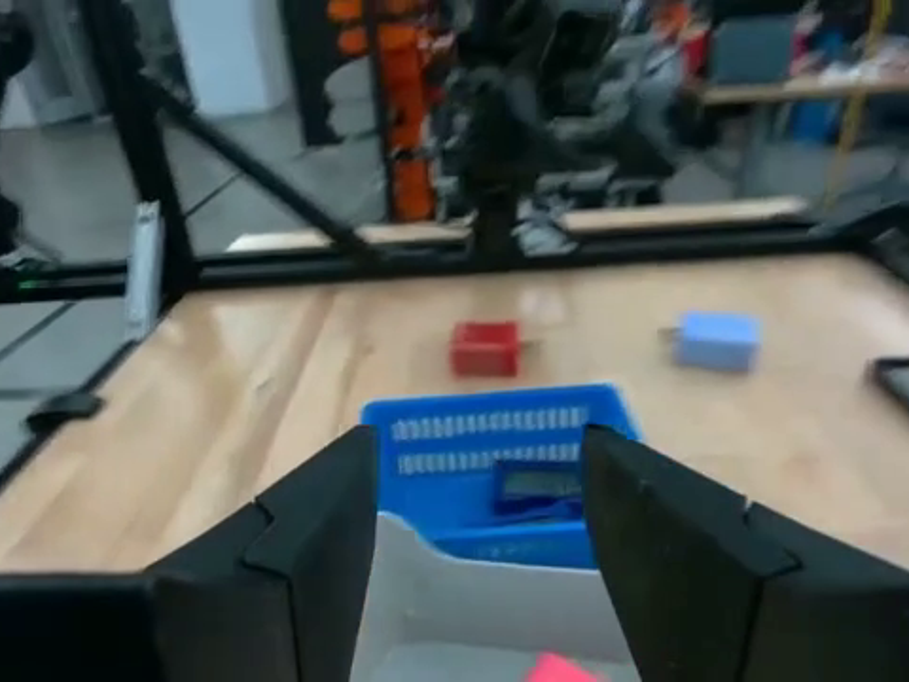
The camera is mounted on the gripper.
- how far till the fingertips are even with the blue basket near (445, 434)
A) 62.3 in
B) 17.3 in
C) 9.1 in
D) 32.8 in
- C)
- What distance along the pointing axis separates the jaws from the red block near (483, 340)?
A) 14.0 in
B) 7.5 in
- A)
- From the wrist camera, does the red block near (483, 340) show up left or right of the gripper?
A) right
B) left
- A)
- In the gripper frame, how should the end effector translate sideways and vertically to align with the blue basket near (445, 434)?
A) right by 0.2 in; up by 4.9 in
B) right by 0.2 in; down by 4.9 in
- B)
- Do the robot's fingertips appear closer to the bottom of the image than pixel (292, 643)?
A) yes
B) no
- B)
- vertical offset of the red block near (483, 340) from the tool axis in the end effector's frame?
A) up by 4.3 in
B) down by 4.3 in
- B)
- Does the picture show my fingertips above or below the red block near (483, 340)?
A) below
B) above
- A)
